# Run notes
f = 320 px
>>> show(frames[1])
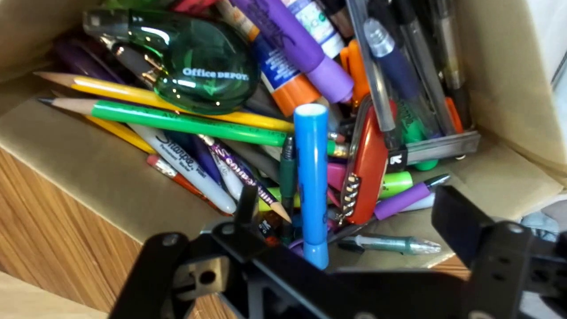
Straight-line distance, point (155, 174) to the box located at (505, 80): 0.20 metres.
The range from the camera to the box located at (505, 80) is 0.16 metres.
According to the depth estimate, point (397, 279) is 0.09 metres from the camera.
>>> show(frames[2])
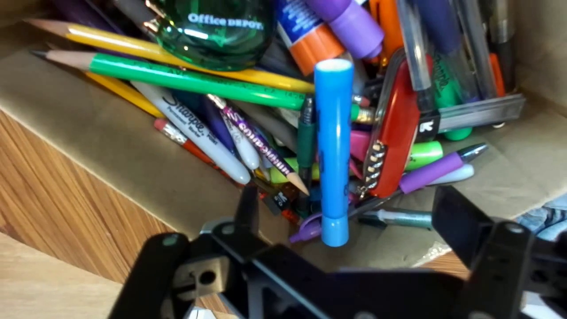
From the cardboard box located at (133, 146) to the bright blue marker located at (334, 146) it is 0.10 metres.
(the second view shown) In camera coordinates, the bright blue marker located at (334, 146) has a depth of 0.17 metres.
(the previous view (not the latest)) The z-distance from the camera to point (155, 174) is 0.19 metres.
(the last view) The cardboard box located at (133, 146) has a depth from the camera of 0.16 metres.
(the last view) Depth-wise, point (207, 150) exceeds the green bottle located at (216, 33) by 0.05 metres.
